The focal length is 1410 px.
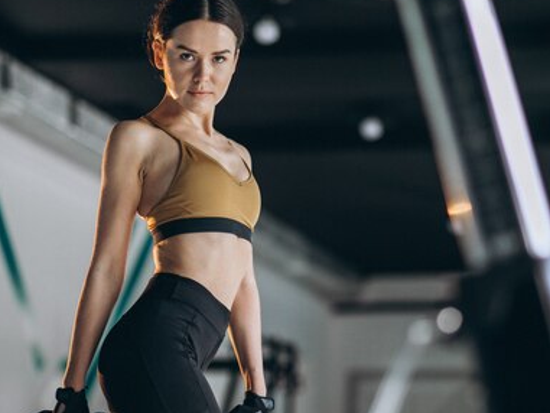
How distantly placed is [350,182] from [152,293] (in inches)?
304

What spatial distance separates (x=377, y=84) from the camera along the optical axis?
294 inches

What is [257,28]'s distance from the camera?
6.36 meters

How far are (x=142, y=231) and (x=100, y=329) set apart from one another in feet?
23.8

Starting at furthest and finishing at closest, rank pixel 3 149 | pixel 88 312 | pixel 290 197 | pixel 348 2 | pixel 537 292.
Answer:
pixel 290 197 → pixel 3 149 → pixel 348 2 → pixel 88 312 → pixel 537 292

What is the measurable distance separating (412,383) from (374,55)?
298 inches

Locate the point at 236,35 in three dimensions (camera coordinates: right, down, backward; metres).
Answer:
(-0.06, -0.28, -2.30)

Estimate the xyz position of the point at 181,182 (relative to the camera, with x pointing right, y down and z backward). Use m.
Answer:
(-0.14, -0.04, -2.16)

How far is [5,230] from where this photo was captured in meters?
7.57

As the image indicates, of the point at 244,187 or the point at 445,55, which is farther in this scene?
the point at 244,187

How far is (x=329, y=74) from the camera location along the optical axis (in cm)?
734

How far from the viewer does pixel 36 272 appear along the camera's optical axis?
7.96 metres

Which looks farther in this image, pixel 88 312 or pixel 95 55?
pixel 95 55

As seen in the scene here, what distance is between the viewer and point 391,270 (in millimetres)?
14223

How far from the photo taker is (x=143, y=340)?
6.79 feet

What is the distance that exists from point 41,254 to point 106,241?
599 cm

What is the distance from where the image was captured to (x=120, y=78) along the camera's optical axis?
7599 millimetres

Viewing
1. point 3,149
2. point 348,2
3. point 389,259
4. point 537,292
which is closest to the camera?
point 537,292

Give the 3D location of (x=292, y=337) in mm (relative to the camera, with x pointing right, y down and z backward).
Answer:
(159, 1196, -12919)

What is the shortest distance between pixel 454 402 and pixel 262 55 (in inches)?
308

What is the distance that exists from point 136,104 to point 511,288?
694 centimetres

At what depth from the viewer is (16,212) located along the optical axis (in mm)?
7753
